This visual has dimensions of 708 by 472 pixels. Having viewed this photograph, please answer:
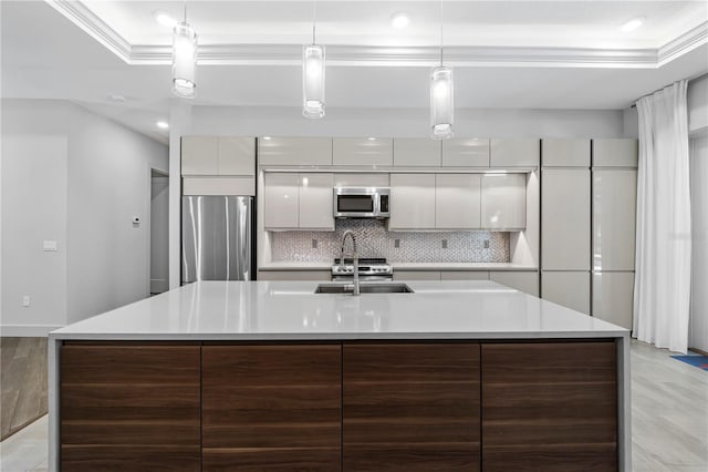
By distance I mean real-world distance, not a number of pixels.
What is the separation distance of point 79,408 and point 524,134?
497 cm

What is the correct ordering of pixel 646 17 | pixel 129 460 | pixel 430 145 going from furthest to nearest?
pixel 430 145 > pixel 646 17 > pixel 129 460

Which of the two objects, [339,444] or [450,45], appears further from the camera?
[450,45]

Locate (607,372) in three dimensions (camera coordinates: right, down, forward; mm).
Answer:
(1033, 556, 1634)

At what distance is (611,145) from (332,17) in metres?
3.42

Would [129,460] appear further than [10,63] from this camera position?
No

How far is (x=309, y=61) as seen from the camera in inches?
85.0

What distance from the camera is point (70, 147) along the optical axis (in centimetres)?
474

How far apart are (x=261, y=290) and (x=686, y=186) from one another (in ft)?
13.6

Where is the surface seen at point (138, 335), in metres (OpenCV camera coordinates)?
(-0.84, 0.39, 1.56)

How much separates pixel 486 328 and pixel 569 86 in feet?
11.5

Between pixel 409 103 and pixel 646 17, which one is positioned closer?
pixel 646 17

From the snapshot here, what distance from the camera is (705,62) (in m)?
3.51

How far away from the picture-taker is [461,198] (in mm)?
4691

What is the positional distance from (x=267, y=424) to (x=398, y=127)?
4.00m

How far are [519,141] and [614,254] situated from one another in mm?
1676

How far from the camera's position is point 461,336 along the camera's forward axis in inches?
63.3

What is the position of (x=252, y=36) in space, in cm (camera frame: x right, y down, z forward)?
(-91, -179, 360)

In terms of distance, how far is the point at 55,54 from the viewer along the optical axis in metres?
3.38

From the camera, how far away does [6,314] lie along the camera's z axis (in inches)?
183

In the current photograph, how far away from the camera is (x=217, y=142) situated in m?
4.47

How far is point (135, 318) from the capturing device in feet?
5.89

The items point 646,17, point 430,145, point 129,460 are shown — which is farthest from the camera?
point 430,145
